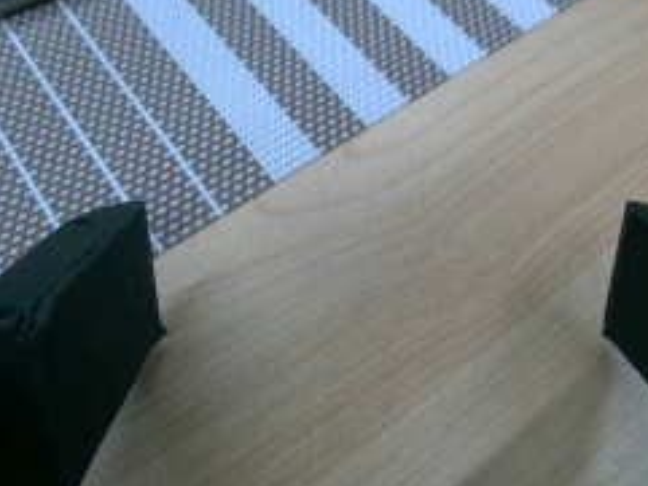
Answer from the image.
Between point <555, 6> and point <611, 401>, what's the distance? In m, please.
Roughly 0.094 meters
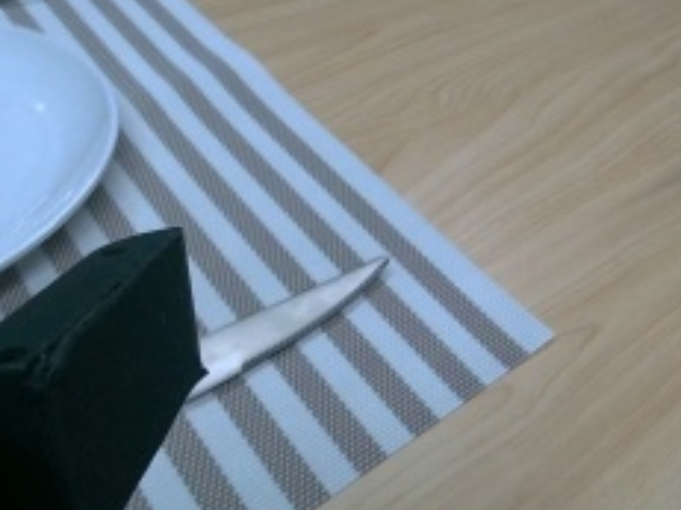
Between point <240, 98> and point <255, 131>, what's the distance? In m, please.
Roughly 0.028 meters
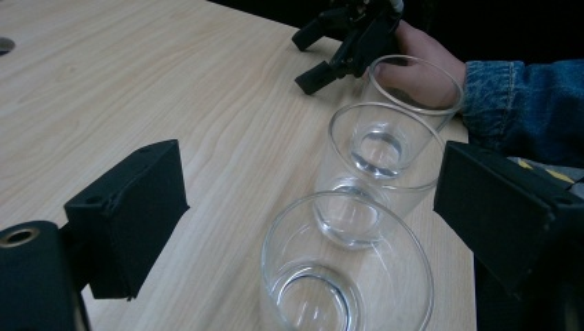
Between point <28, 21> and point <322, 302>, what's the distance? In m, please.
Roughly 0.457 meters
